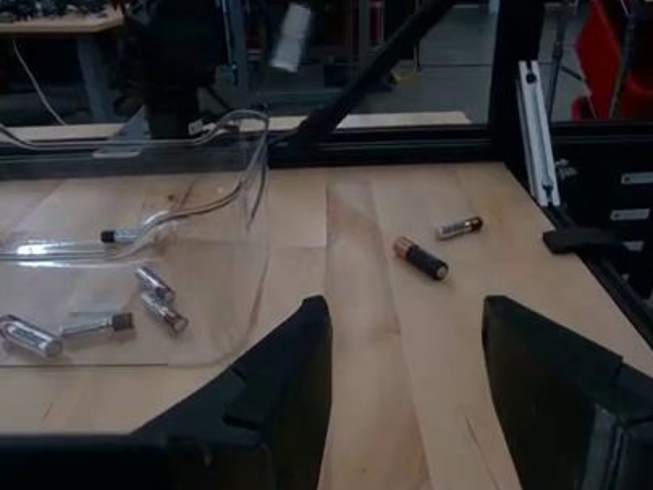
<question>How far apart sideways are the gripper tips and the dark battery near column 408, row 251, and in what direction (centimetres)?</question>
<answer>Right 3.1 cm</answer>
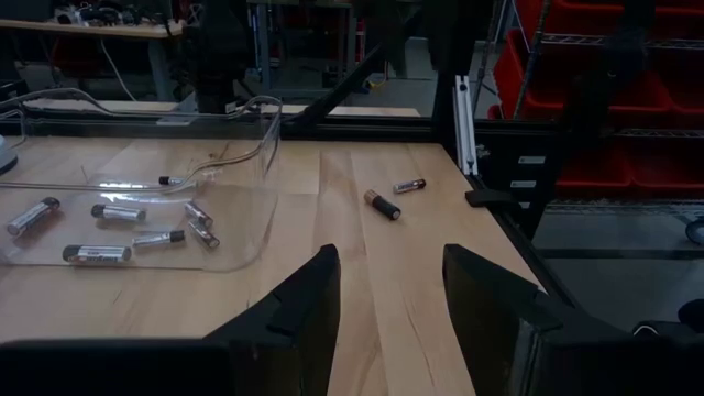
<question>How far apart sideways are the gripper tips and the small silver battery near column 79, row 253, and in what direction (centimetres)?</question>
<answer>Left 25.2 cm</answer>
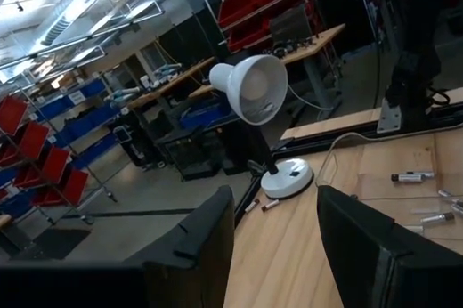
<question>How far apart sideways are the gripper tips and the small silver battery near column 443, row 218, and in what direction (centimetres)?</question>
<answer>Right 28.1 cm</answer>
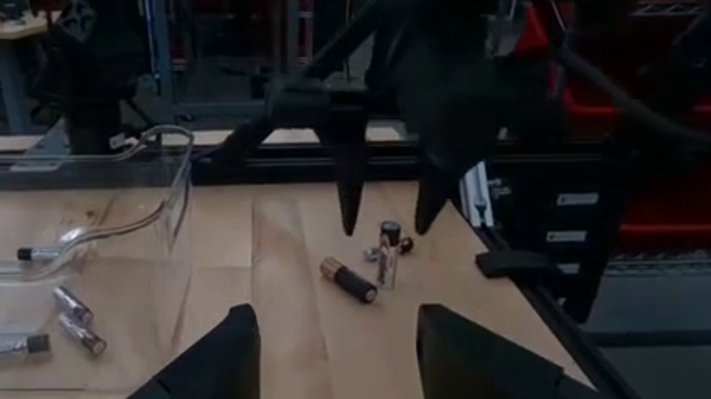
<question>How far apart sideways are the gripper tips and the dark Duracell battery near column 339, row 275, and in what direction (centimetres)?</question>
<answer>Right 3.1 cm</answer>
